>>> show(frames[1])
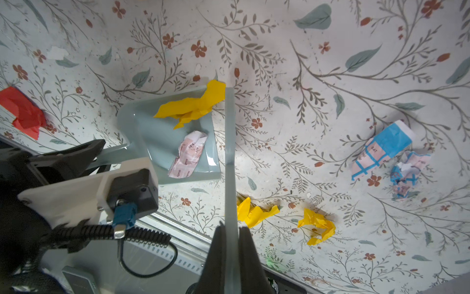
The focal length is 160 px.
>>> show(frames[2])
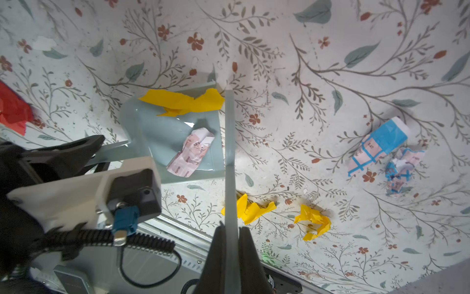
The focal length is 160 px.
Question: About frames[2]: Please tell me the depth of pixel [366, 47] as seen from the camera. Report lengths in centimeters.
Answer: 16.5 cm

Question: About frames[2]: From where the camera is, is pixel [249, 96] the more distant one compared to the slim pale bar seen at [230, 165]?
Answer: yes

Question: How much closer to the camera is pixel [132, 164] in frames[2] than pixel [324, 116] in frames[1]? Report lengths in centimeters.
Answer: 5.2 cm

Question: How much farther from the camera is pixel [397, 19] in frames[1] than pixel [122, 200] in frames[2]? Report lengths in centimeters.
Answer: 3.2 cm

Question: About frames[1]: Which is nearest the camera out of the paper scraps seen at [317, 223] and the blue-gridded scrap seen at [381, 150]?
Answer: the blue-gridded scrap

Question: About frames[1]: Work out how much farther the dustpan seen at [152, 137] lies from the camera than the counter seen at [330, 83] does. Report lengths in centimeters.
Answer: 5.4 cm

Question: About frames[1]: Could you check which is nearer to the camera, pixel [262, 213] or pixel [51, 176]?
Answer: pixel [51, 176]

